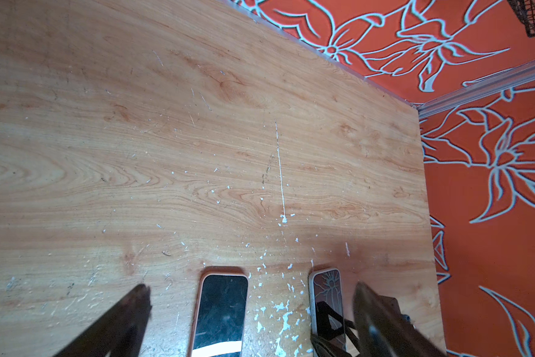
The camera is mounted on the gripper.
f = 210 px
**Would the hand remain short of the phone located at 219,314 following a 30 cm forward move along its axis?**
No

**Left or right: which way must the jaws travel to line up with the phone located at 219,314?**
Left

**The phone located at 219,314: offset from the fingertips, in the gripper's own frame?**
3.7 cm to the left, 20.3 cm down, 11.6 cm forward

